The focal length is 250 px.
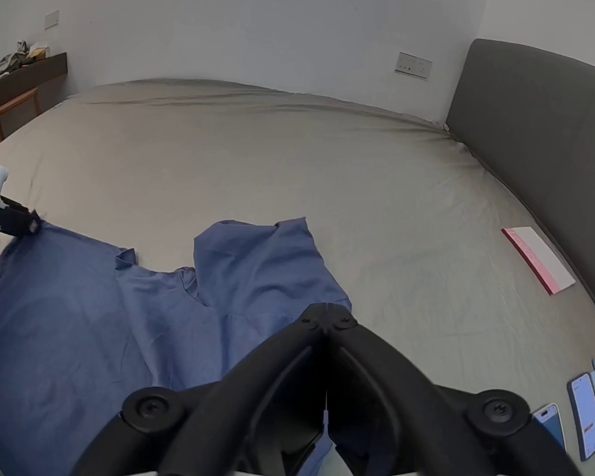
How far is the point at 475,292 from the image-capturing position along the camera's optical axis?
34.5cm

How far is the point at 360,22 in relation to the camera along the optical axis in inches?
30.97

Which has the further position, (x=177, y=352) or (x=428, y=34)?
(x=428, y=34)

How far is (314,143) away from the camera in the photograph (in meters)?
0.649

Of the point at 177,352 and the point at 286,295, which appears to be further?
the point at 286,295

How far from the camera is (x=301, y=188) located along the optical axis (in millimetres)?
493

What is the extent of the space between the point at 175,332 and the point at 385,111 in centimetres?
116.8

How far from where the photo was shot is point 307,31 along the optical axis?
84.0cm

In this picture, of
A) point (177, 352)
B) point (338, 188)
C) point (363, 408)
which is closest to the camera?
point (363, 408)

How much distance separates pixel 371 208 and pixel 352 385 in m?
0.430

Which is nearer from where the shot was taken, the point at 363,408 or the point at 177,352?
the point at 363,408

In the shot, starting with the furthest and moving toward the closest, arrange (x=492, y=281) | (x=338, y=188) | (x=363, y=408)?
(x=338, y=188) → (x=492, y=281) → (x=363, y=408)

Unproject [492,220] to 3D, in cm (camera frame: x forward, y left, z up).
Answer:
(49.7, -48.1, 2.7)

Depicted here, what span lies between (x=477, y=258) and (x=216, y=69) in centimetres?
125.8

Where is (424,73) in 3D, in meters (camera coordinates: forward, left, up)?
(0.914, -0.594, 0.775)

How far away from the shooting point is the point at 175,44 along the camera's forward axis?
0.877m

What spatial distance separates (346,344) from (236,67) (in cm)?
124.6

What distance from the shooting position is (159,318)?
0.887 feet

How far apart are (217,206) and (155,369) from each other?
0.931 feet

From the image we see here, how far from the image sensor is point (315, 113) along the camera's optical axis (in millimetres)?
844

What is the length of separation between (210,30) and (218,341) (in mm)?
1229

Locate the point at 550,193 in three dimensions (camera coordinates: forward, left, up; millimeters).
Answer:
(459, -714, 95)

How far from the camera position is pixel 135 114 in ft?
2.259
